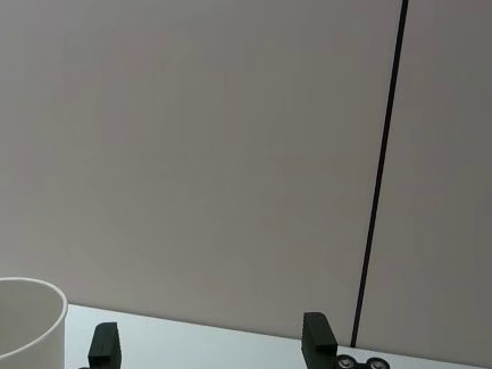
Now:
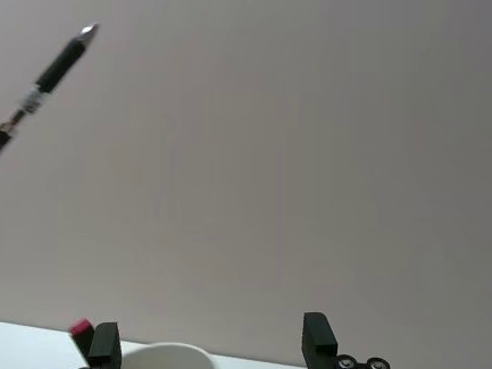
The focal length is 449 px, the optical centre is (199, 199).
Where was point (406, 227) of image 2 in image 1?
[263, 185]
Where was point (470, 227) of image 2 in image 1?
[317, 189]
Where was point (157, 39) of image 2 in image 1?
out of view
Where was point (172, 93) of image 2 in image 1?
[49, 20]
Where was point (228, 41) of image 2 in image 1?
out of view
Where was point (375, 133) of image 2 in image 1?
[246, 91]
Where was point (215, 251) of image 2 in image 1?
[80, 195]
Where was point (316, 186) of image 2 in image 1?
[187, 137]
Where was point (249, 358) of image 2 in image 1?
[105, 306]
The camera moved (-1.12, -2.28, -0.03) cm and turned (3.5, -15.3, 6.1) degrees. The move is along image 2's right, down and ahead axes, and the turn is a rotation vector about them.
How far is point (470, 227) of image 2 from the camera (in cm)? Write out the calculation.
Match in image 1: (317, 189)
Lens distortion: small
Corrected for the turn = (317, 189) rotated by (-3.5, 15.3, -6.1) degrees = (458, 196)
Disparity in y = 196 - 227 = -31 px
Pixels from centre = 196 - 199 = -3 px
Depth = (focal length × move down - pixels from centre × move ahead) / disparity = (449 × (-2.28) - (-3) × (-0.03)) / (-31) = (-1023.72 - 0.09) / (-31) = -1023.81 / (-31) = 33.0 cm
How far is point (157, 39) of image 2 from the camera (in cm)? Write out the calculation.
Match in image 1: out of view, so can't triangulate
Depth by eye ≈ 39.7 cm
